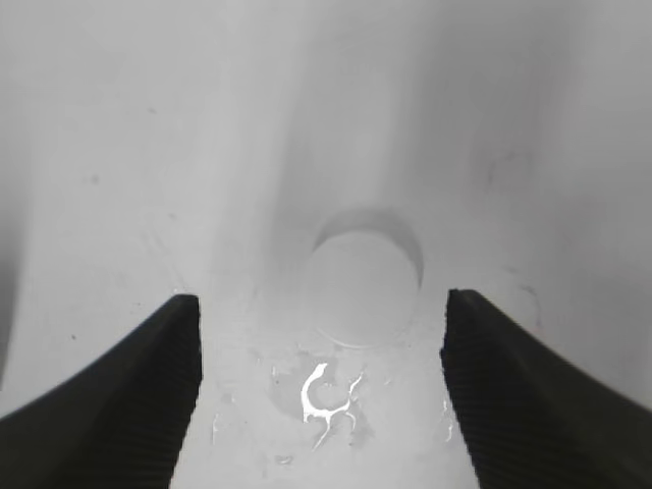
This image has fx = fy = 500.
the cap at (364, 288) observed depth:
0.170 m
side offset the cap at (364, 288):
right: 0.015 m
